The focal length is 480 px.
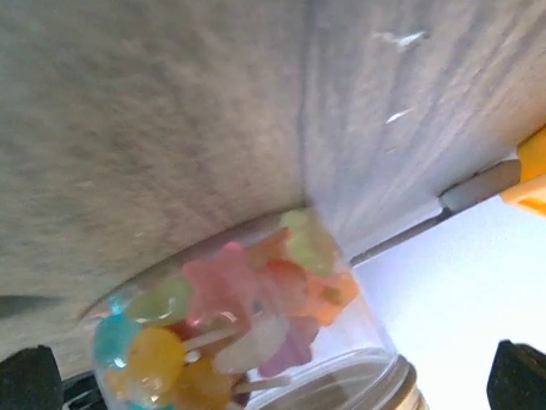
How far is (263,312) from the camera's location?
4.54 inches

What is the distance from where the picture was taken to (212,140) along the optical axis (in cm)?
6.0

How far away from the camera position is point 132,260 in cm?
9.9

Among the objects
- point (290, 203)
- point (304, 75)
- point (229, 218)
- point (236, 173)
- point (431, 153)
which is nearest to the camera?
point (304, 75)

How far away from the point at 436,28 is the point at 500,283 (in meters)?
0.59

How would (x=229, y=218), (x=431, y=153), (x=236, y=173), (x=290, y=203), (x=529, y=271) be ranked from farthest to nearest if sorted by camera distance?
1. (x=529, y=271)
2. (x=431, y=153)
3. (x=290, y=203)
4. (x=229, y=218)
5. (x=236, y=173)

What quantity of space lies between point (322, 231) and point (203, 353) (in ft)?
0.16

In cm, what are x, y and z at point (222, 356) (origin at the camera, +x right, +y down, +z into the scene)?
(-1.2, 3.5, 11.2)

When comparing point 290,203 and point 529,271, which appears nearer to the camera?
point 290,203

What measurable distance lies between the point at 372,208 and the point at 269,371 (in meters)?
0.15

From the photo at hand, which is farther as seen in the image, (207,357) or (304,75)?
(207,357)

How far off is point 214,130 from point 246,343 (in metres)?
0.07

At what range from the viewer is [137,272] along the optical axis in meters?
0.11

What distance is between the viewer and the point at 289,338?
117 mm

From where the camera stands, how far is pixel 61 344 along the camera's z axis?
0.16m

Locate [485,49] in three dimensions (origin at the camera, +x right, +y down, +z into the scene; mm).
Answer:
(37, -27, 82)

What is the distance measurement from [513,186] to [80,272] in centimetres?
32.6

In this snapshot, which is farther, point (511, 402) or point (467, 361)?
point (467, 361)

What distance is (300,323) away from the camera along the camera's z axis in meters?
0.12

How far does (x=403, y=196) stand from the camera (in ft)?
0.89

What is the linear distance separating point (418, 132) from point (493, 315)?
54.1 centimetres

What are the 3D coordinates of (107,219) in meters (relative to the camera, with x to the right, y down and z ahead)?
(-0.024, 0.002, 0.069)

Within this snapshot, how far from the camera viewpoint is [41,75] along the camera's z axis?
3.3cm
